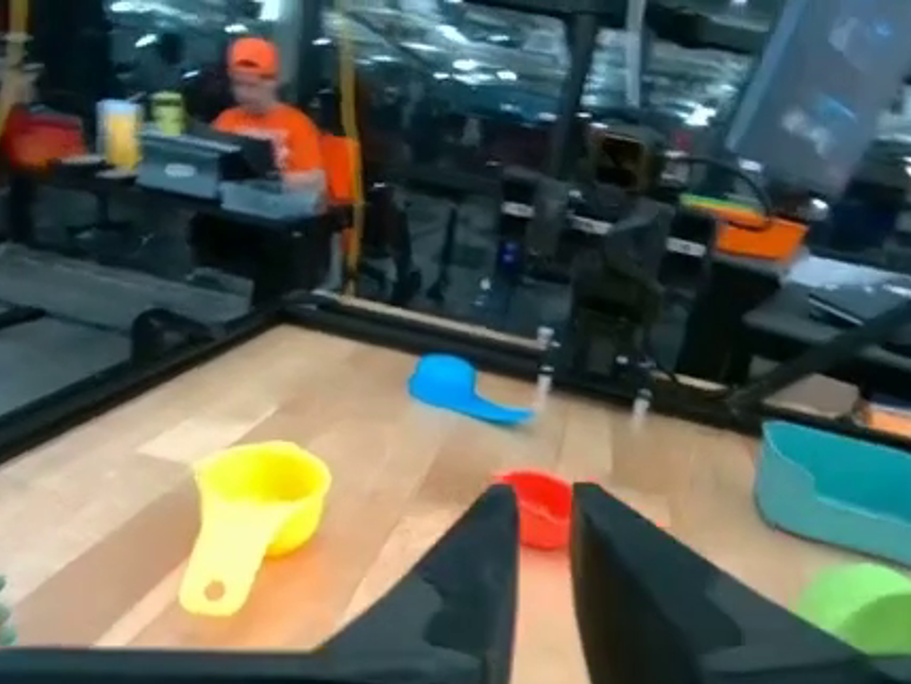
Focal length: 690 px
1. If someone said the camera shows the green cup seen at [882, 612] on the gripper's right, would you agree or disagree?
agree
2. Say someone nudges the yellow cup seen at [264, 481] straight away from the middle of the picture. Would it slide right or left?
left
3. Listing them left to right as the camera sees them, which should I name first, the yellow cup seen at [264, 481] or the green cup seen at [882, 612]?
the yellow cup
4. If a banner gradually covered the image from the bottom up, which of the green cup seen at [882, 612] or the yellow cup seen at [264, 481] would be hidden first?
the green cup
